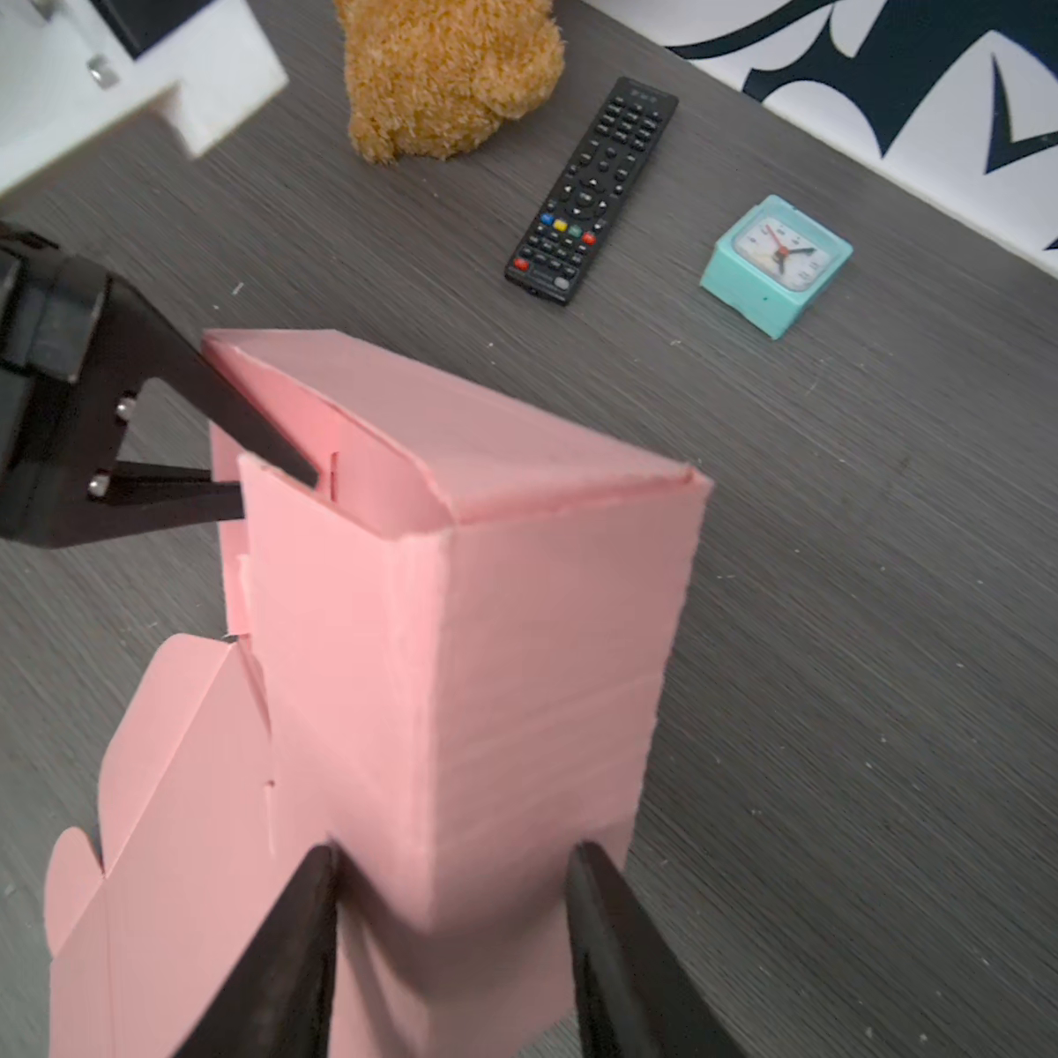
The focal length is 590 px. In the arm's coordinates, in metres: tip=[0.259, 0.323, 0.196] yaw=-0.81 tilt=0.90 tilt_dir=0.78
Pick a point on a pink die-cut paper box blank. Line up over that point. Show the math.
Pink die-cut paper box blank: pixel (455, 597)
Where the gripper would land: (448, 873)
Gap right in the picture ≈ 0.002 m
Gap up in the picture ≈ 0.028 m
Picture right, in the arm's axes = (cos(yaw), sin(yaw)) = (cos(-0.81), sin(-0.81)) = (0.689, -0.724)
Picture up, in the arm's axes = (-sin(yaw), cos(yaw)) = (0.724, 0.689)
Move = gap right * picture right + gap up * picture up = 0.002 * (0.689, -0.724) + 0.028 * (0.724, 0.689) = (0.022, 0.018) m
New position = tip + move = (0.259, 0.323) + (0.022, 0.018) = (0.281, 0.341) m
Length of the move = sqrt(0.022^2 + 0.018^2) = 0.028 m
Lined up before moving (within 0.02 m)? 0.028 >= 0.02, so no
